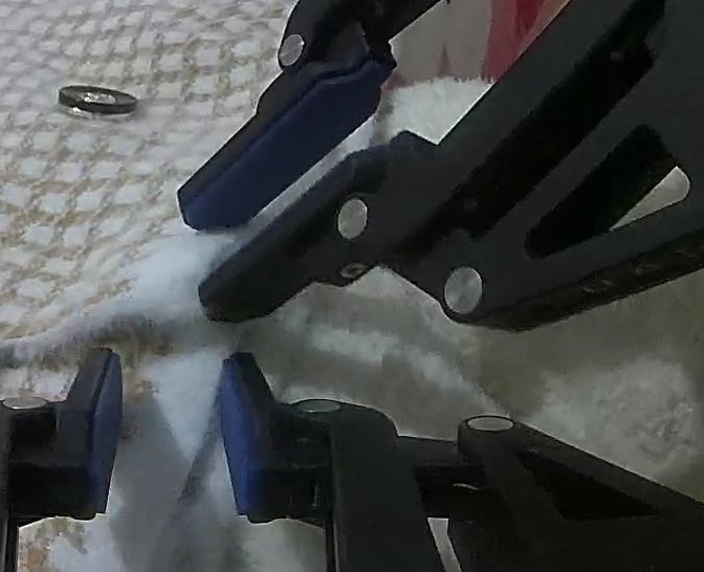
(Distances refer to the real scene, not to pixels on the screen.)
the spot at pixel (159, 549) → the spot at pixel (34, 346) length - 6.3 centimeters.
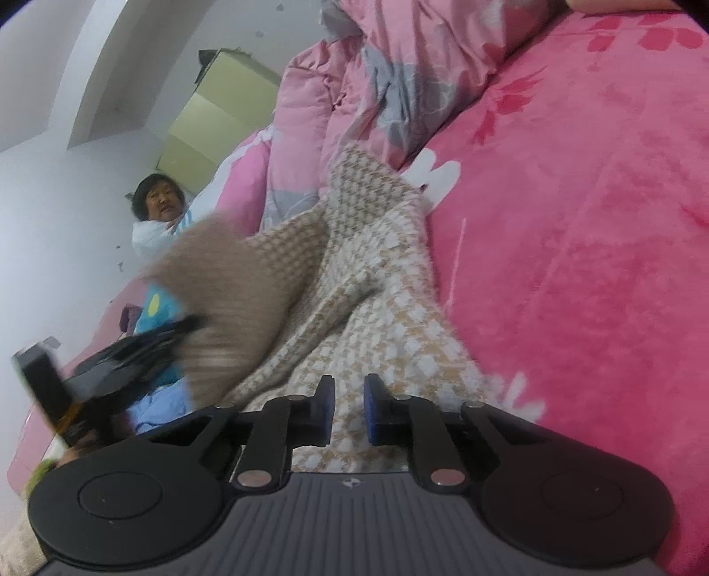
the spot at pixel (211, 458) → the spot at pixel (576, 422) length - 9.3 centimeters.
